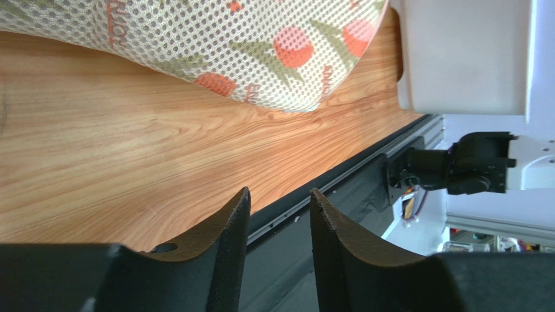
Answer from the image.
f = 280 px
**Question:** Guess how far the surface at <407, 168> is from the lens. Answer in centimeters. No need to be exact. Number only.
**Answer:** 47

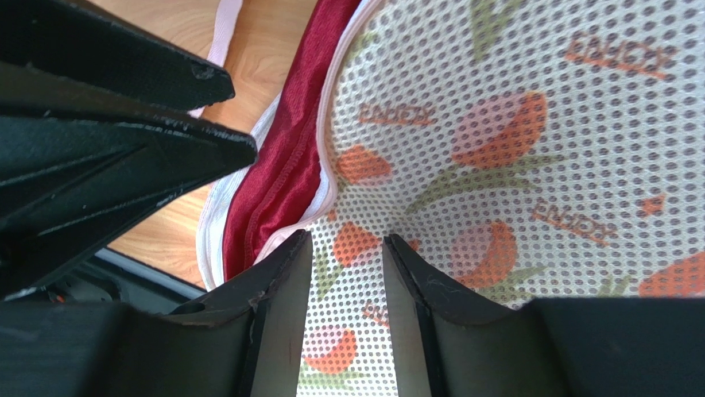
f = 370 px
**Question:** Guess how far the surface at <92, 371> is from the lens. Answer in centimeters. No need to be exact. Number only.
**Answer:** 3

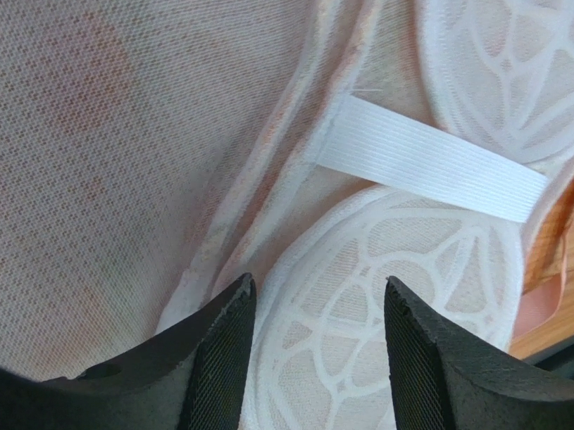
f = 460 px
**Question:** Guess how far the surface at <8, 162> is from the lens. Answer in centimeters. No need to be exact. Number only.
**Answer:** 12

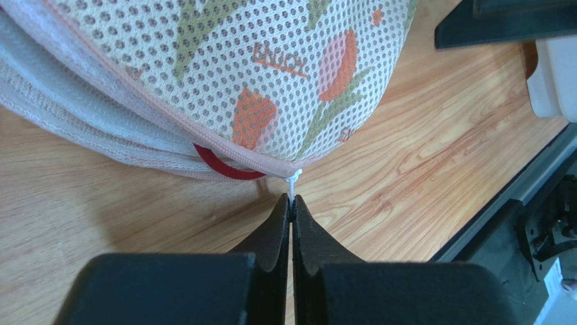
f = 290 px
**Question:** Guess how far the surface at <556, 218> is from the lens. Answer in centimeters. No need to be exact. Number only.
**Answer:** 30

